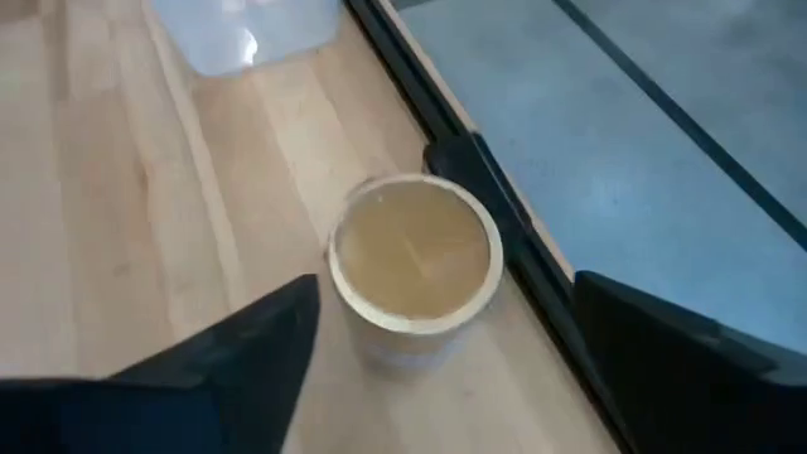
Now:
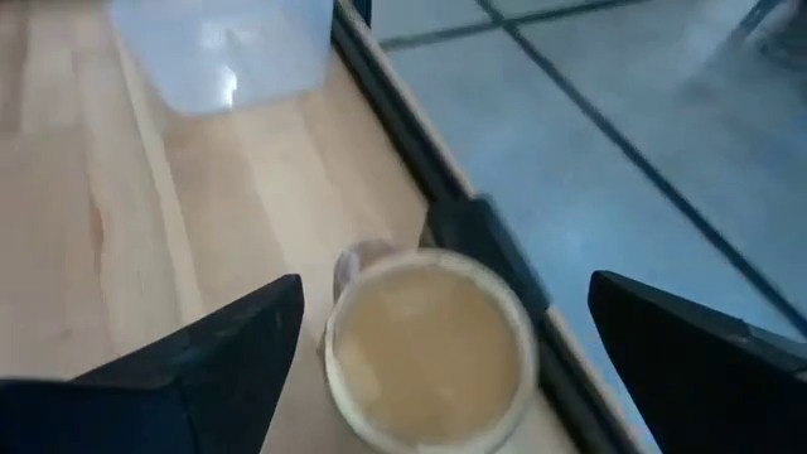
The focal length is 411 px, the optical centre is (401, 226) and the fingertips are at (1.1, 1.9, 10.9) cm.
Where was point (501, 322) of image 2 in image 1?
[473, 218]
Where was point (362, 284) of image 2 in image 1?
[361, 195]
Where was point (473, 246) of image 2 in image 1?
[463, 175]
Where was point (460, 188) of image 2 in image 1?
[460, 124]
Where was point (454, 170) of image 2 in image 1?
[456, 112]
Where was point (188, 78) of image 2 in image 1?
[212, 42]
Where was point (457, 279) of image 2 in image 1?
[440, 190]
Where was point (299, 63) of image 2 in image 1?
[311, 21]
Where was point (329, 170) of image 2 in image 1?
[341, 119]
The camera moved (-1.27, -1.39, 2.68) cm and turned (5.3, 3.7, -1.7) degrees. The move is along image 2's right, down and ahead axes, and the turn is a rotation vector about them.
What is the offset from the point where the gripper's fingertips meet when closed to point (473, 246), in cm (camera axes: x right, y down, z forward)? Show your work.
Match in image 1: (463, 175)
Lens distortion: small
Without the rotation = (463, 175) rotated by (-5.3, -3.7, 1.7) degrees = (437, 215)
Disparity in x = 437 - 473 = -36 px
Pixels from centre = 437 - 401 = 36 px
Depth = (focal length × move right - pixels from centre × move ahead) / disparity = (411 × (-1.27) - 36 × 2.68) / (-36) = (-521.97 - 96.48) / (-36) = -618.45 / (-36) = 17.2 cm
Right of the camera = (x - centre x) × depth / focal length = (473 - 401) × 17.2 / 411 = 3.0 cm
Down from the camera = (y - centre y) × depth / focal length = (246 - 226) × 17.2 / 411 = 0.8 cm
From the fingertips = (right, down, depth) - fingertips = (3.0, 0.8, 17.2) - (1.1, 1.9, 10.9) = (1.9, -1.1, 6.3) cm
Would closing now pinch that exact spot? no
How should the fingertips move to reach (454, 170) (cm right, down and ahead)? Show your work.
Match in image 1: (456, 112)
Lens distortion: small
Without the rotation = (456, 112) rotated by (-5.3, -3.7, 1.7) degrees = (431, 154)
Disparity in x = 431 - 454 = -23 px
Pixels from centre = 431 - 401 = 30 px
Depth = (focal length × move right - pixels from centre × move ahead) / disparity = (411 × (-1.27) - 30 × 2.68) / (-23) = (-521.97 - 80.4) / (-23) = -602.37 / (-23) = 26.2 cm
Right of the camera = (x - centre x) × depth / focal length = (454 - 401) × 26.2 / 411 = 3.4 cm
Down from the camera = (y - centre y) × depth / focal length = (170 - 226) × 26.2 / 411 = -3.6 cm
From the fingertips = (right, down, depth) - fingertips = (3.4, -3.6, 26.2) - (1.1, 1.9, 10.9) = (2.3, -5.5, 15.3) cm
Would closing now pinch that exact spot? no
